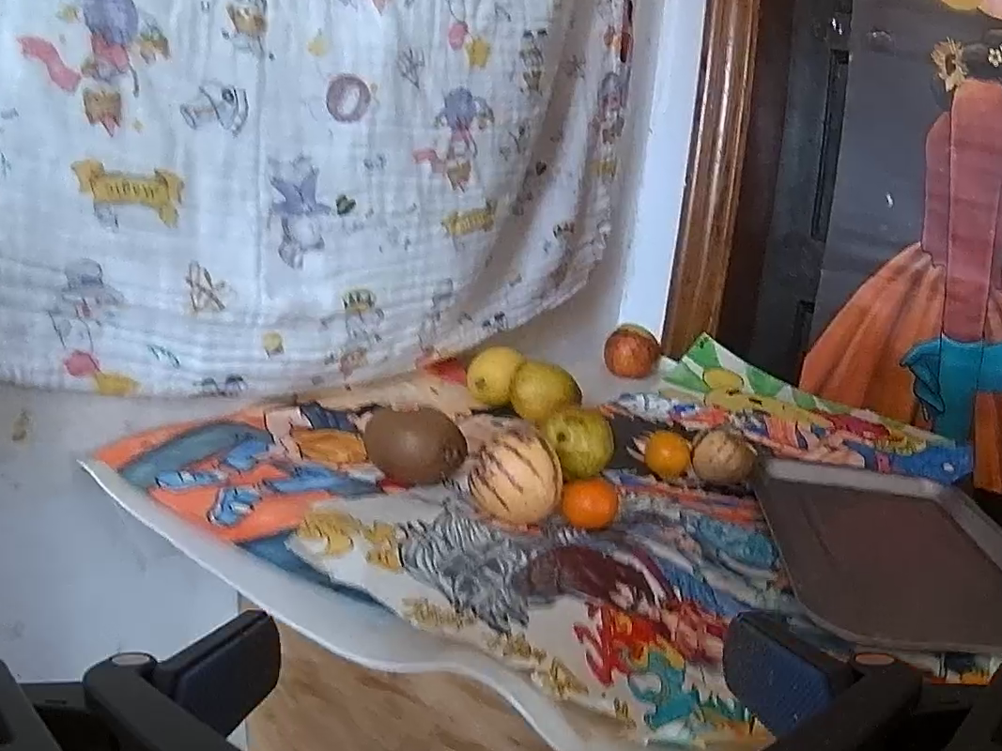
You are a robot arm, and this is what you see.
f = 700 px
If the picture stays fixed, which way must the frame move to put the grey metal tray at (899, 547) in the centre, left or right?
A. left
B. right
B.
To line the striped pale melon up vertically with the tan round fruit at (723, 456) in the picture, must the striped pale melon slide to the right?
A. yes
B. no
A.
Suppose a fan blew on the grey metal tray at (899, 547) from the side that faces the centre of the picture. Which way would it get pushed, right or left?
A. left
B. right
B.
